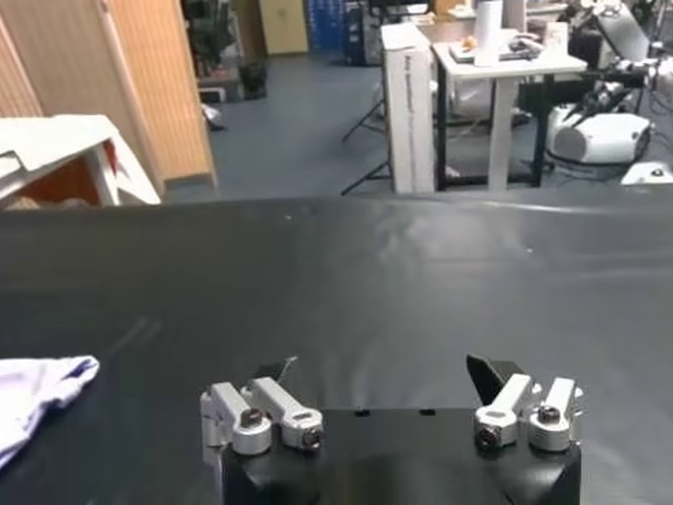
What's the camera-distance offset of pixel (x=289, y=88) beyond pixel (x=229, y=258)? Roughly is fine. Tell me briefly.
Estimated 4.7m.
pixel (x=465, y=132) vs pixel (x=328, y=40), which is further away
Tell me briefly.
Pixel (x=328, y=40) is deeper.
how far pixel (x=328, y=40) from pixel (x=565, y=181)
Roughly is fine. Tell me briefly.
Roughly 5.4m in a straight line.
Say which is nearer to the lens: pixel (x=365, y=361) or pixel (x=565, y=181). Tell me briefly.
Going with pixel (x=365, y=361).
